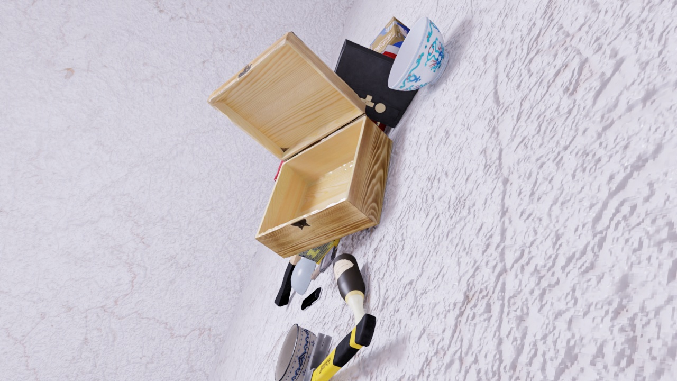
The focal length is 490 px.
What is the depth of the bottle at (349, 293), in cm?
82.1
